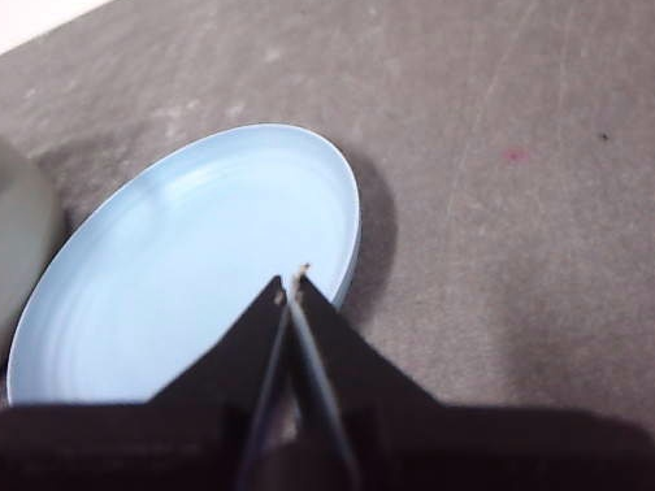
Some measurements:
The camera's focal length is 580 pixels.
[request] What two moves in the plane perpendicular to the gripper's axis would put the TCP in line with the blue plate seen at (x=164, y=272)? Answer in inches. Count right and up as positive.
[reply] [-2.8, -3.8]
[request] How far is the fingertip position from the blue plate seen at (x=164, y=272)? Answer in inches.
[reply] 8.4
